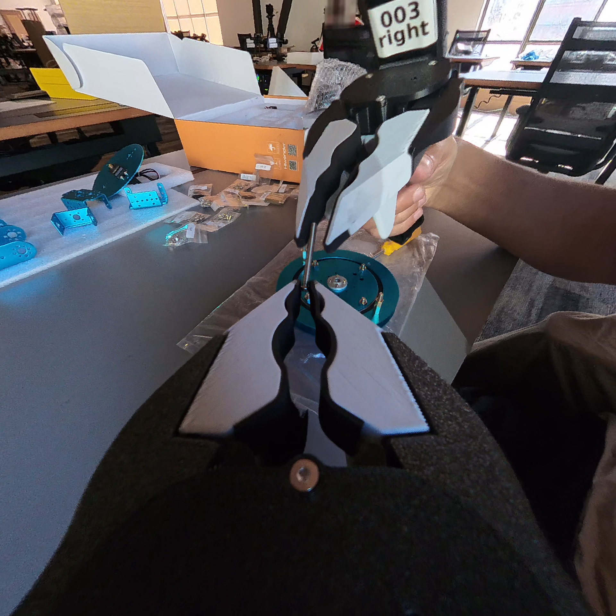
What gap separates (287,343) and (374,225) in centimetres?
16.9

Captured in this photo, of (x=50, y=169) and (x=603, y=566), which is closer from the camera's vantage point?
(x=603, y=566)

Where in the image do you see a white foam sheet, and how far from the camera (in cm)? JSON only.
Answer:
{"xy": [100, 226], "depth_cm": 38.0}

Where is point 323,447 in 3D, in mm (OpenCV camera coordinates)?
(11, 97, 179)

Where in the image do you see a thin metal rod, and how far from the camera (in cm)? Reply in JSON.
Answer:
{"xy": [309, 256], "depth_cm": 14.1}

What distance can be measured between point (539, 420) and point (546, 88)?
6.993ft

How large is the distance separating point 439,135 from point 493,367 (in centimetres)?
42.9

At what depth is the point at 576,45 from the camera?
133.4 centimetres

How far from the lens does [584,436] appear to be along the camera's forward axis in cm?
28.6

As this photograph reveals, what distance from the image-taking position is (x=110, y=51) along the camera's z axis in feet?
2.02

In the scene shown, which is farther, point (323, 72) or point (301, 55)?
point (301, 55)

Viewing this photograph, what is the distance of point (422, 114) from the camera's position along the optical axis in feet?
0.49

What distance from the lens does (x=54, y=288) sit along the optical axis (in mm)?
294

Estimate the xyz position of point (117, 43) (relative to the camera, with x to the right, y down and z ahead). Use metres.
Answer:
(-0.459, -0.638, 0.624)

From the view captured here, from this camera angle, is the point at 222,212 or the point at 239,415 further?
the point at 222,212

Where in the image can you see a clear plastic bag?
[246, 300]

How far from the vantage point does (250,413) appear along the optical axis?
67 mm

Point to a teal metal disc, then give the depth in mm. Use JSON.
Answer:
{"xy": [346, 270], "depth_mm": 273}

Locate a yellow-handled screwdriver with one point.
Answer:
(390, 247)

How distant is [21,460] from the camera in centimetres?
17.5

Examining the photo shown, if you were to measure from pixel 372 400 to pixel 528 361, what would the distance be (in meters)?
0.45

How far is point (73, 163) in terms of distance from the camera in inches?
44.61
